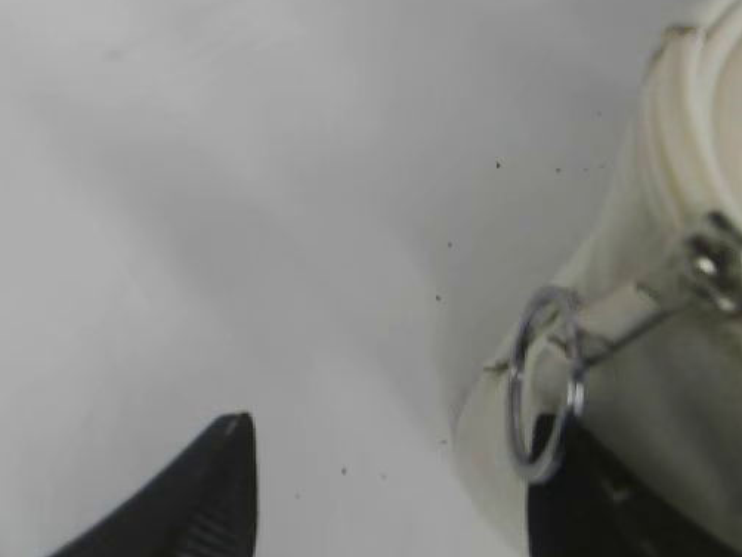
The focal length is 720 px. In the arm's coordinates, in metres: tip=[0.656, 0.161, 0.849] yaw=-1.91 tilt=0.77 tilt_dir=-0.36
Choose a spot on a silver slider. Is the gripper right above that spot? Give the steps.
Silver slider: pixel (716, 265)
Where the gripper would land: (377, 504)
Error right in the picture ≈ 0.035 m
Error up in the picture ≈ 0.013 m
Picture right, in the arm's axes = (cos(yaw), sin(yaw)) = (cos(-1.91), sin(-1.91)) = (-0.333, -0.943)
Picture up, in the arm's axes = (-sin(yaw), cos(yaw)) = (0.943, -0.333)
Move = error right * picture right + error up * picture up = 0.035 * (-0.333, -0.943) + 0.013 * (0.943, -0.333) = (0.001, -0.037) m
New position = tip + move = (0.656, 0.161) + (0.001, -0.037) = (0.657, 0.124) m
Distance to move = sqrt(0.001^2 + (-0.037)^2) = 0.037 m
Lined up (within 0.02 m)? 0.037 >= 0.02, so no
